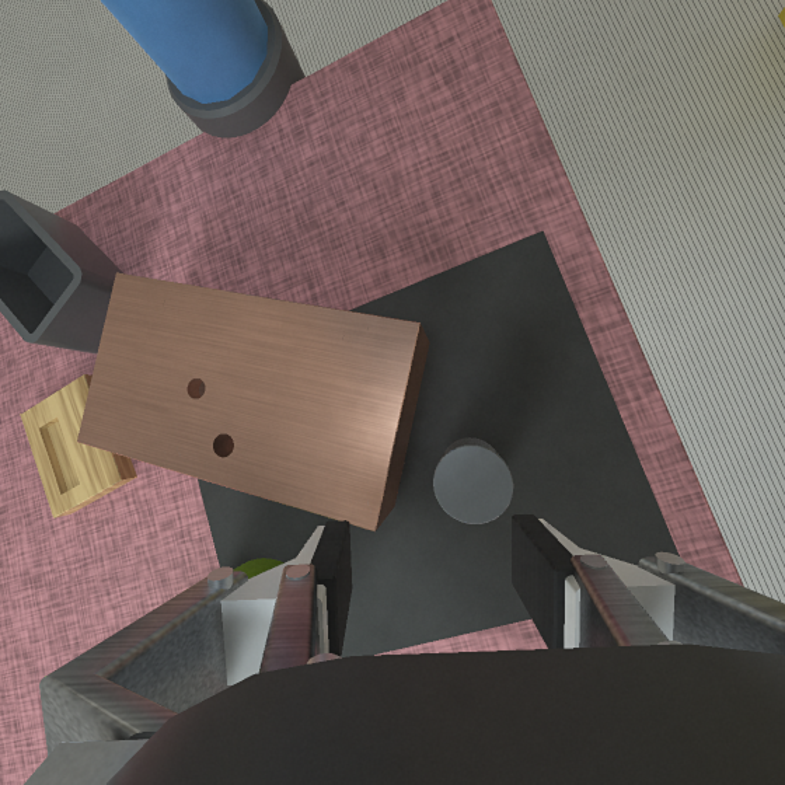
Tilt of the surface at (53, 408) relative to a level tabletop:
0°
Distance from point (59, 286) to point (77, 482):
5.9 inches
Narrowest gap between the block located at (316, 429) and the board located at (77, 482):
0.8 inches
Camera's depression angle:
78°
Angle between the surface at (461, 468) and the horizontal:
0°
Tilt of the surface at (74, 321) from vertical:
0°
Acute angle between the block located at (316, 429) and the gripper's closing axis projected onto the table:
14°
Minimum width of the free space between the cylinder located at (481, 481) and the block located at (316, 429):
0.9 inches
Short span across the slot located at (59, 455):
0.7 inches
